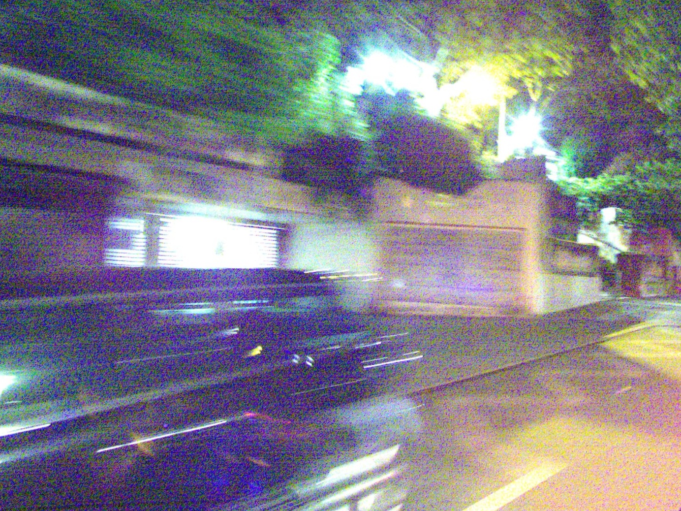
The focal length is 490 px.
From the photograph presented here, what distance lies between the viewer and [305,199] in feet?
36.7

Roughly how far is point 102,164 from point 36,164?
858 mm

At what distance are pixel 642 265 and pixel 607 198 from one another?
820cm

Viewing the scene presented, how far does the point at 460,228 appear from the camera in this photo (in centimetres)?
1239

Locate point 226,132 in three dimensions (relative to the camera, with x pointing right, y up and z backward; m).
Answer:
(-1.09, 1.13, -4.60)

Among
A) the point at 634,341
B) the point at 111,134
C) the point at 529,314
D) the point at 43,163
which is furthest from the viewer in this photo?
the point at 529,314

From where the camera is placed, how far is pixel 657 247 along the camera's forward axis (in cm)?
2073

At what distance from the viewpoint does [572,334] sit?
9.73 meters

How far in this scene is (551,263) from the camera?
12747 millimetres

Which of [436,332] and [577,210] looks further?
[577,210]

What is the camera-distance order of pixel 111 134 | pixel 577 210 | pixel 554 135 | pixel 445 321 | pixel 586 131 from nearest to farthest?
pixel 111 134, pixel 445 321, pixel 577 210, pixel 586 131, pixel 554 135

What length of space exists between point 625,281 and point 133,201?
56.7ft

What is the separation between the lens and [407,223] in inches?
490

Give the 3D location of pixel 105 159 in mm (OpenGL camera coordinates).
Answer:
(-3507, 1382, -7107)

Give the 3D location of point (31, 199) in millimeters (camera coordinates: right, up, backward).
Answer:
(-4303, 747, -6593)

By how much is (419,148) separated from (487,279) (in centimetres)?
358

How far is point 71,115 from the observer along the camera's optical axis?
4923 mm

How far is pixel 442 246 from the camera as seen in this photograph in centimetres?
1241

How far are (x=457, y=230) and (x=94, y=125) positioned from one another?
920 centimetres

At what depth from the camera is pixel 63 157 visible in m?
6.74

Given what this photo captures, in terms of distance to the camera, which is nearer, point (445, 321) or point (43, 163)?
point (43, 163)

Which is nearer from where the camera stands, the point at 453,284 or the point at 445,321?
the point at 445,321

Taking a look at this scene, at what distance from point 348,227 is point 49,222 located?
7663mm
